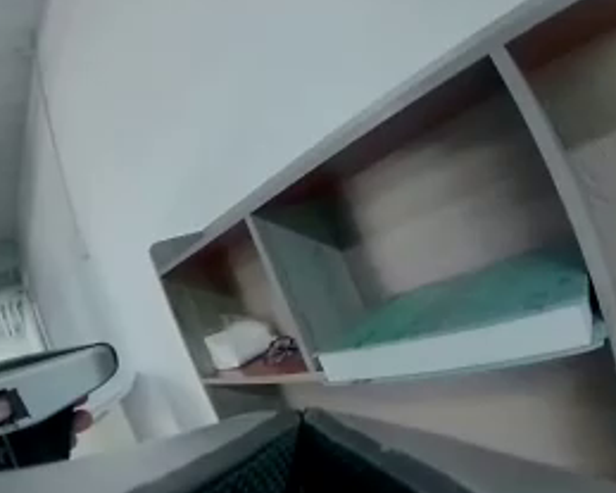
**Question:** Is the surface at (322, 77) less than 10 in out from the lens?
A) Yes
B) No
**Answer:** B

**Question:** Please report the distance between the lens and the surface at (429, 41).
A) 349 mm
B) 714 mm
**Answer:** A

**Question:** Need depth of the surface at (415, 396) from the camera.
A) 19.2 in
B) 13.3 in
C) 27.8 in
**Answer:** A

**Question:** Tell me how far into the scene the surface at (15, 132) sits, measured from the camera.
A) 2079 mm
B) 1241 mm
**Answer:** A

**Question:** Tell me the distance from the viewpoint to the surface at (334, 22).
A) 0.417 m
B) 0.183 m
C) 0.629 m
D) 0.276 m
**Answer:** A

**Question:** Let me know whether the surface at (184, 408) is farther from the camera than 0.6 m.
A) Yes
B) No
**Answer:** A

